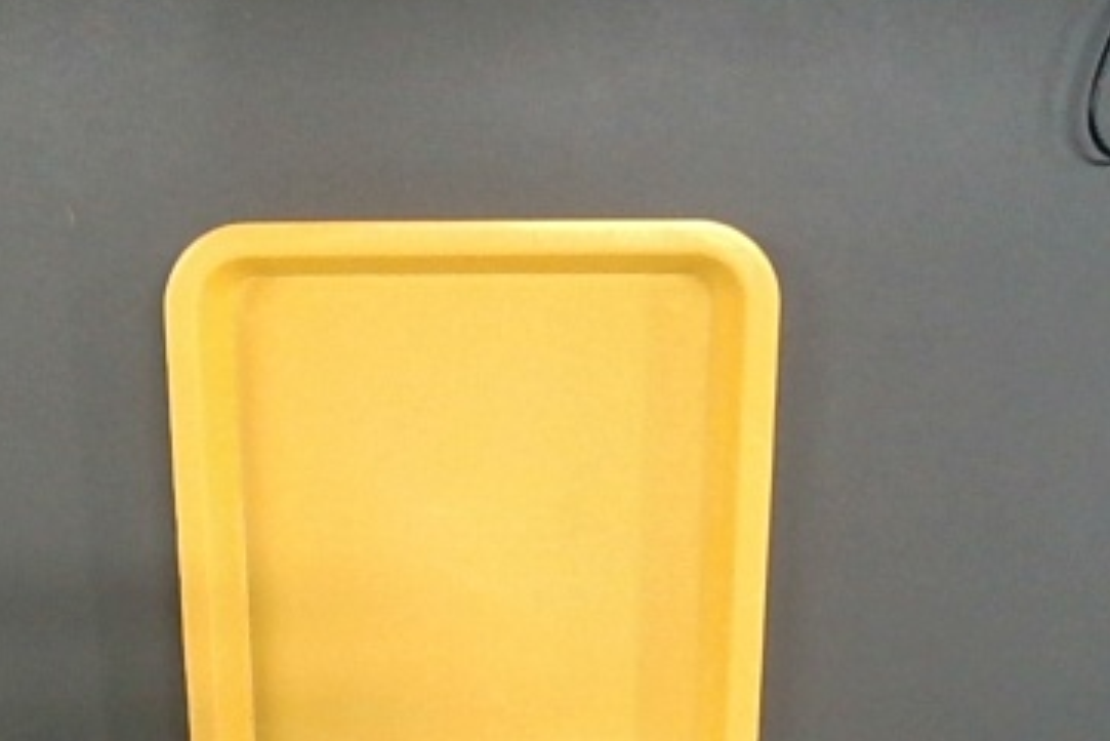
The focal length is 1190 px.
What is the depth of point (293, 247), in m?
0.509
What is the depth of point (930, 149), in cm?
52.1
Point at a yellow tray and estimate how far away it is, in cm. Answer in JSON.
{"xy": [478, 573], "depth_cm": 56.5}
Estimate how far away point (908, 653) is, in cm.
57.0
